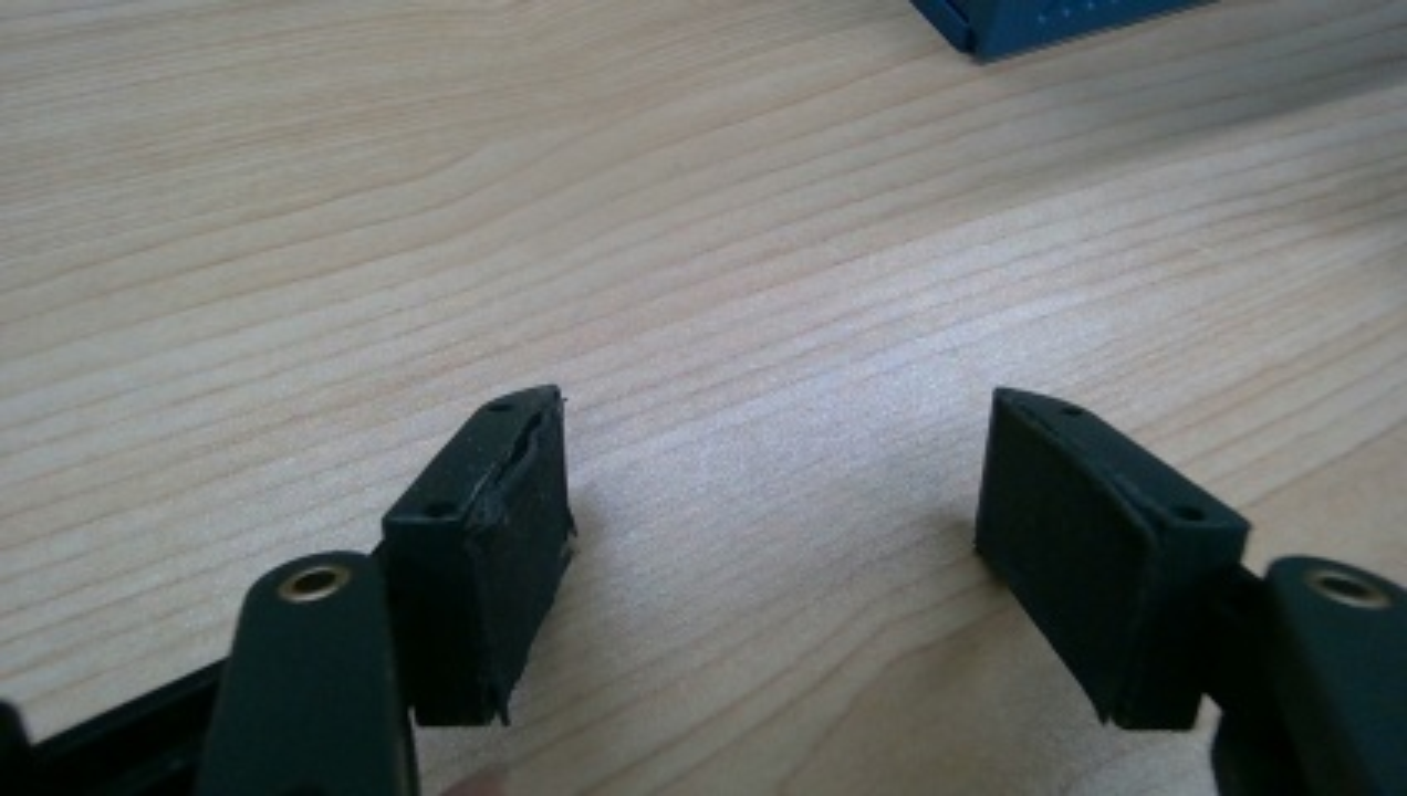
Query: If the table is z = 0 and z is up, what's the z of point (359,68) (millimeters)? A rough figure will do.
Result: 0
